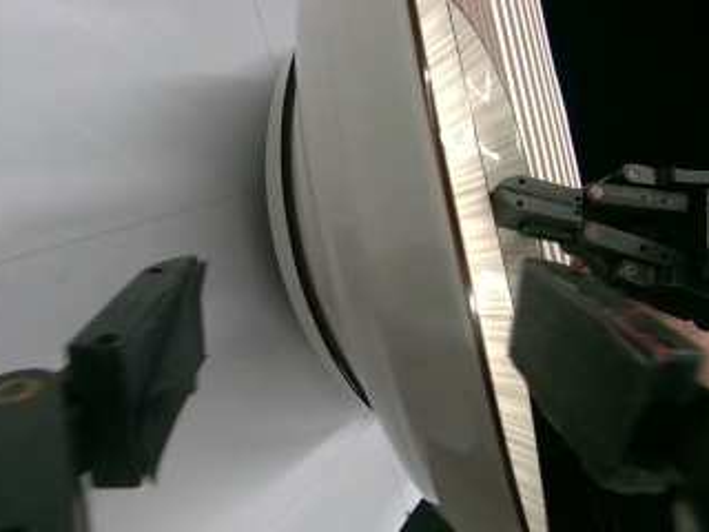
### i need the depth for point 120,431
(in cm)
Approx. 6.5 centimeters

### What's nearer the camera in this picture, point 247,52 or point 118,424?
Point 118,424

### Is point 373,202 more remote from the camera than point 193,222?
No

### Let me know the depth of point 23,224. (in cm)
Approx. 10.3 centimeters

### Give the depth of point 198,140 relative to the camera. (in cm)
Approx. 14.5 centimeters

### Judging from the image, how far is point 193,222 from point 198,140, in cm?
Approx. 2.6 centimeters

